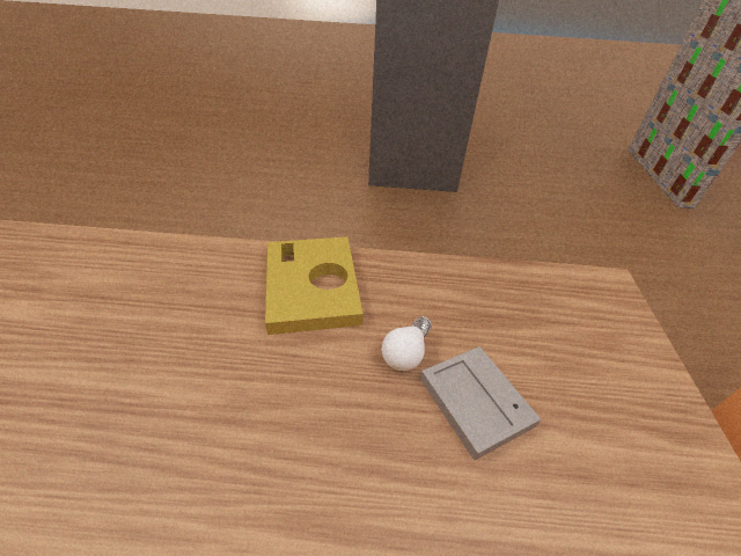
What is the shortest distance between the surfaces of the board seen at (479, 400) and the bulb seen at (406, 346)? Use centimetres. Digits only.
0.6

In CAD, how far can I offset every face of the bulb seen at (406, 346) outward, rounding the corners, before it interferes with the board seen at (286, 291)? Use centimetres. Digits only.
3.7

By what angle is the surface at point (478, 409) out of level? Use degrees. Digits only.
0

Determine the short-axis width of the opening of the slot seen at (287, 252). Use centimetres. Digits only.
1.4

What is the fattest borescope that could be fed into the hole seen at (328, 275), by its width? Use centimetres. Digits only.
4.2

